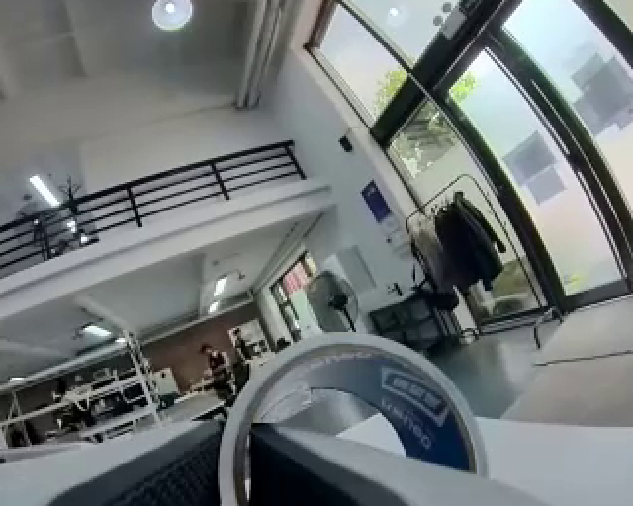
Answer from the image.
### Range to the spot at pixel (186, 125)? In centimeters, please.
442 cm

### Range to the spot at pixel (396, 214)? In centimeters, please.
358 cm

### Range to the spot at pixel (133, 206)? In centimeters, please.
354 cm

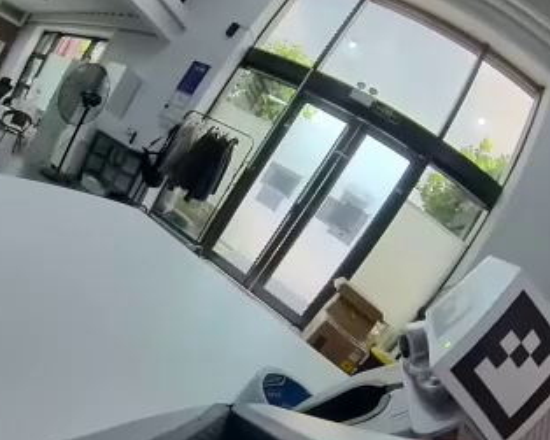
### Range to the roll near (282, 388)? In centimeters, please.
24 cm

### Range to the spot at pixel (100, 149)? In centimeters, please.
316 cm

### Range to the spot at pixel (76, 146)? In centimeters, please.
287 cm

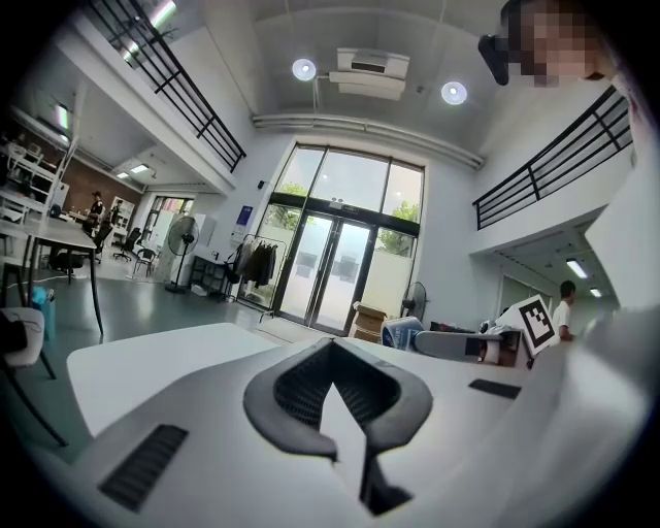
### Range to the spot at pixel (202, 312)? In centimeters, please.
202 cm

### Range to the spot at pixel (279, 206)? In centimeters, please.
352 cm

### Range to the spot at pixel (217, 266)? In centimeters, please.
291 cm

